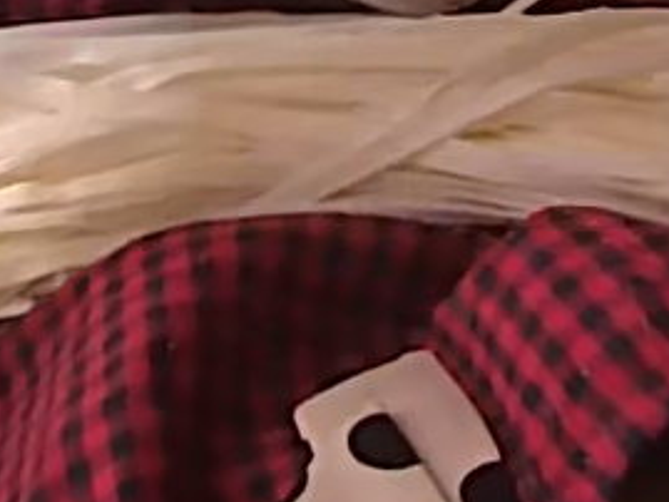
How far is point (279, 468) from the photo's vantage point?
0.937ft

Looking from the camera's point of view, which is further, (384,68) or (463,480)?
(384,68)

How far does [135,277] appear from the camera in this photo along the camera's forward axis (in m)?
0.318

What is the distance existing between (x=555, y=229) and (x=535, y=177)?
6.1 cm

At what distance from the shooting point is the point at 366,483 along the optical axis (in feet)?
0.898

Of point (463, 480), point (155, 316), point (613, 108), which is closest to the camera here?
point (463, 480)

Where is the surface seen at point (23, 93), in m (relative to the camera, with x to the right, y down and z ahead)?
(-0.082, -0.042, 0.403)

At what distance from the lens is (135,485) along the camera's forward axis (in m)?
0.271

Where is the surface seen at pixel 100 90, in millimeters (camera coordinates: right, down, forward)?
(-62, -42, 399)

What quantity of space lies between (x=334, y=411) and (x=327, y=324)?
0.035 metres

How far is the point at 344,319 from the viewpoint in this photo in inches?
12.82

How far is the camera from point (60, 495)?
27.8 centimetres

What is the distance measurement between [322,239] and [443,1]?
13.6cm

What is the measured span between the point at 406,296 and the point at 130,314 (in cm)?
6.3

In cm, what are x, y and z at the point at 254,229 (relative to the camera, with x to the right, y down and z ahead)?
(-1.7, -0.5, 32.2)

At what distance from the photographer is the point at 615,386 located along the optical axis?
10.27 inches

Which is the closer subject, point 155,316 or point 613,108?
point 155,316

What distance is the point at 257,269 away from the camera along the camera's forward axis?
316 millimetres

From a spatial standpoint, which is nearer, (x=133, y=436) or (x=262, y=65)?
(x=133, y=436)

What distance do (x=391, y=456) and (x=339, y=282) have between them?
58mm

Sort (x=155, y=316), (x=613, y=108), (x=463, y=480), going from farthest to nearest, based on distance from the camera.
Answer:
(x=613, y=108) → (x=155, y=316) → (x=463, y=480)

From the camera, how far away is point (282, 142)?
36.4 centimetres

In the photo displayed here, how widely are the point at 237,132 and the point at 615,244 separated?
4.62 inches
